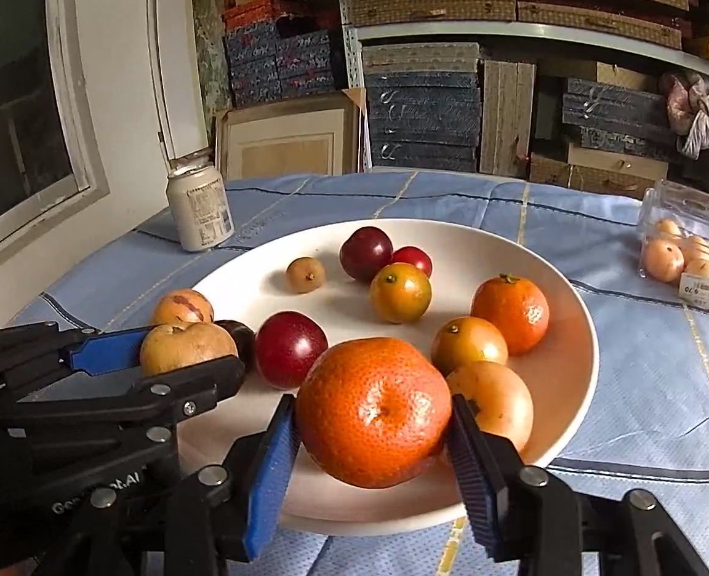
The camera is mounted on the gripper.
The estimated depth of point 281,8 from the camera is 1261 millimeters.
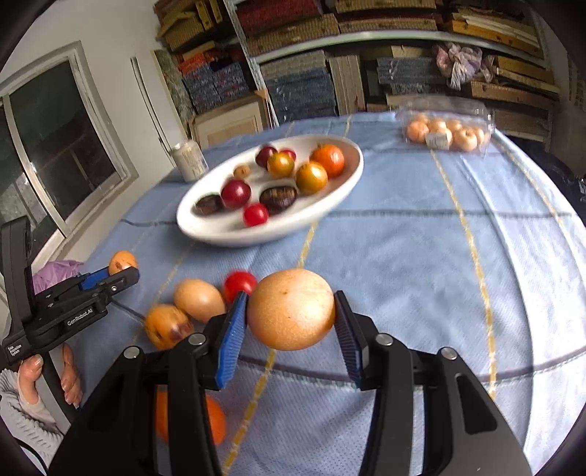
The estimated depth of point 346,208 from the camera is 240 millimeters.
